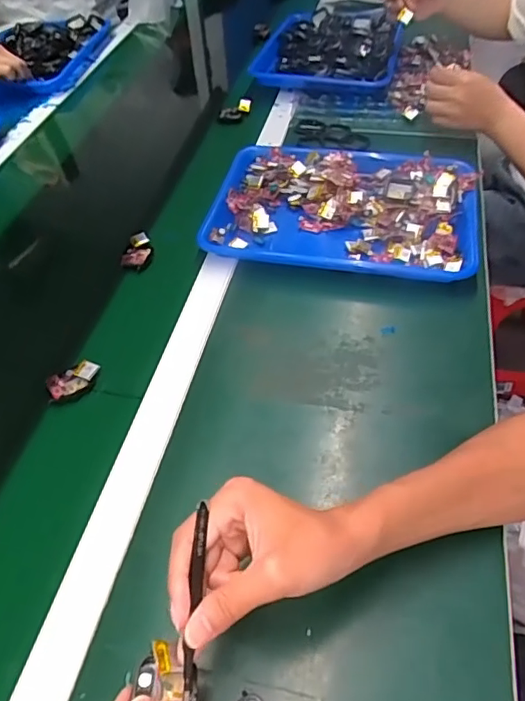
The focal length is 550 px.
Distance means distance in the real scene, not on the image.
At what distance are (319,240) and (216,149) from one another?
36.3 centimetres

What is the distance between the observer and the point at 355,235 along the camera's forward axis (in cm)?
69.7

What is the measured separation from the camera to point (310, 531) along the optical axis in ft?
1.15

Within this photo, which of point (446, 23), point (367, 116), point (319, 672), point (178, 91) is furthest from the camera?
point (178, 91)

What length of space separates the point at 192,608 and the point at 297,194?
554 mm

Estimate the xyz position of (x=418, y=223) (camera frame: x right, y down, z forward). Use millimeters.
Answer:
(193, -157, 677)

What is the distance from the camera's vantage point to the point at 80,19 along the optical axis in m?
1.21

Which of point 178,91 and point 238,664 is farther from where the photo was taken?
point 178,91

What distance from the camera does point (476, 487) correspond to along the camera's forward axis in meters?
0.40

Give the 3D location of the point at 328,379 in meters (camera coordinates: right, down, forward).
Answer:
(0.066, 0.029, 0.551)

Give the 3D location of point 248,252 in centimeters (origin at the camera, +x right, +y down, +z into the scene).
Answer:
(-1.7, -11.8, 65.7)

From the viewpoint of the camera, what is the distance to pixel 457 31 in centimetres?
105.4

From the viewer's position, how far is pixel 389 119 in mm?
890

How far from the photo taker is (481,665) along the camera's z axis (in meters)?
0.38

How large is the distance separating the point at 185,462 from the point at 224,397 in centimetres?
8.0

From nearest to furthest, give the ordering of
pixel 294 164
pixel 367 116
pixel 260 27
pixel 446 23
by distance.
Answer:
pixel 294 164 < pixel 367 116 < pixel 446 23 < pixel 260 27

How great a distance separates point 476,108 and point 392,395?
1.672 ft

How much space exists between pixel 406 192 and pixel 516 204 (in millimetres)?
364

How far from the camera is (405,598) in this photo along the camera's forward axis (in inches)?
16.13

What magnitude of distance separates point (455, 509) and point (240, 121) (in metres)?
0.75

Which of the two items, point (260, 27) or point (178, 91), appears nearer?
point (260, 27)

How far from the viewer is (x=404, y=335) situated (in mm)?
584

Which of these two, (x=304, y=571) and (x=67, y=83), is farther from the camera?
(x=67, y=83)
